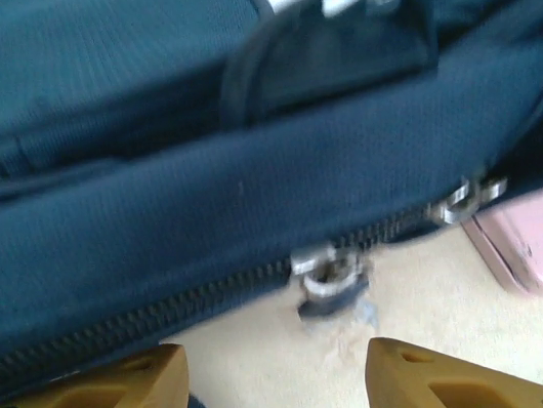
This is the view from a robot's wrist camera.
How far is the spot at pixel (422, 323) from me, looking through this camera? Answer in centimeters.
21.6 cm.

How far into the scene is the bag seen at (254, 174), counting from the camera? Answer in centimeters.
5.7 cm.

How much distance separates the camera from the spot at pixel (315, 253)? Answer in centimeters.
6.4 cm.

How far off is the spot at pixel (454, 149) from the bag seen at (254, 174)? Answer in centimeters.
3.3 cm.

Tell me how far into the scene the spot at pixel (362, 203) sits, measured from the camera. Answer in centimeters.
6.3 cm.

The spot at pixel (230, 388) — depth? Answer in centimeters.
20.0 cm.

